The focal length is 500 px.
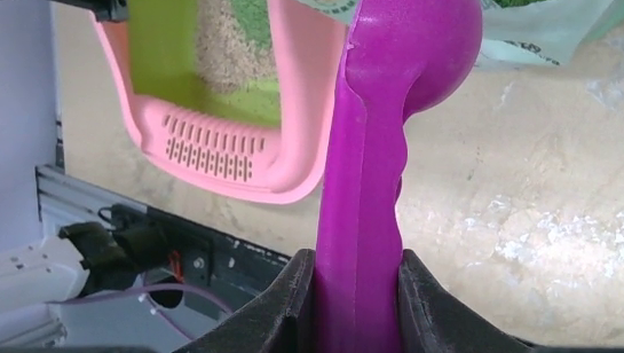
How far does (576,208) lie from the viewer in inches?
16.60

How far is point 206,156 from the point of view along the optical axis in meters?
0.535

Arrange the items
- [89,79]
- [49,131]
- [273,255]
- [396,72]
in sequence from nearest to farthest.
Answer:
1. [396,72]
2. [273,255]
3. [89,79]
4. [49,131]

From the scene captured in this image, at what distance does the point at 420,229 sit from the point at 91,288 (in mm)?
393

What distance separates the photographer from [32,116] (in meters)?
0.856

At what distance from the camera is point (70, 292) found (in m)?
0.585

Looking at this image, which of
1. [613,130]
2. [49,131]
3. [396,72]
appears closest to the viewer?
[396,72]

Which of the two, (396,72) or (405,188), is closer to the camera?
(396,72)

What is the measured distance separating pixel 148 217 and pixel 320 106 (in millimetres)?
405

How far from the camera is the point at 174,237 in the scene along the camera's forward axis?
713 mm

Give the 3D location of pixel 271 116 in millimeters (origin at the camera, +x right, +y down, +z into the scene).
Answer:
(-45, -68, 587)

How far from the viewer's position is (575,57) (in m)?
0.403

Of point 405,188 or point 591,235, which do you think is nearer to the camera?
point 591,235

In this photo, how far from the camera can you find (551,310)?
44.8cm

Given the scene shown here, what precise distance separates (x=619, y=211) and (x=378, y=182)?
0.371 meters

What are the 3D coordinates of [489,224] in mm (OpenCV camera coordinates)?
(173, 46, 468)

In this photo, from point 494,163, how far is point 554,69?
0.321ft

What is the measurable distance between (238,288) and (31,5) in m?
0.544

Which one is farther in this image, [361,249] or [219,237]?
[219,237]

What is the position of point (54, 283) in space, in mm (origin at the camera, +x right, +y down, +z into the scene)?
(-281, 118, 566)

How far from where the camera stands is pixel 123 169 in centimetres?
76.5

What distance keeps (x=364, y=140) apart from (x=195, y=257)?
1.970 feet

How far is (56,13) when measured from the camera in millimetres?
788
